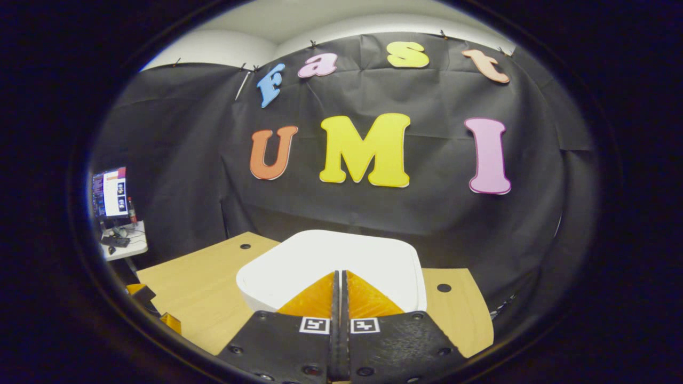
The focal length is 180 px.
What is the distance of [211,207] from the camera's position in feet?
2.73

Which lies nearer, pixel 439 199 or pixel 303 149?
pixel 439 199

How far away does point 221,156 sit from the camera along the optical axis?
33.52 inches

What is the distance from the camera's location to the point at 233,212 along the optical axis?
890 millimetres

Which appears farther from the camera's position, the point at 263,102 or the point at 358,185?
the point at 263,102

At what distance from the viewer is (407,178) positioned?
1.749ft

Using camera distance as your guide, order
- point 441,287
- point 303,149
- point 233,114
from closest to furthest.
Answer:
point 441,287 → point 303,149 → point 233,114

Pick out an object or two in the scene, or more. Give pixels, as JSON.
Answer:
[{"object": "monitor", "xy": [109, 192]}, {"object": "lid", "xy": [331, 261]}]

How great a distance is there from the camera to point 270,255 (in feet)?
0.68

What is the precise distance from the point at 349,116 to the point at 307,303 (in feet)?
2.16

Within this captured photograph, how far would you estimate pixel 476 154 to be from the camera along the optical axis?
0.41m

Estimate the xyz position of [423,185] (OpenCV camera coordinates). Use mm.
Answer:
(260, -49, 513)

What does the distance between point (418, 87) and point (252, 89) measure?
101.9 centimetres

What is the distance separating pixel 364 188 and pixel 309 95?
0.56m

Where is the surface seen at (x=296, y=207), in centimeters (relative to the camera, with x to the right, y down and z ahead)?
(-20.9, 4.3, 71.9)

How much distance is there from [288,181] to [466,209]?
2.334ft

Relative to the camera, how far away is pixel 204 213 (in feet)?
2.59

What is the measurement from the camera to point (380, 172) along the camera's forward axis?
0.57m
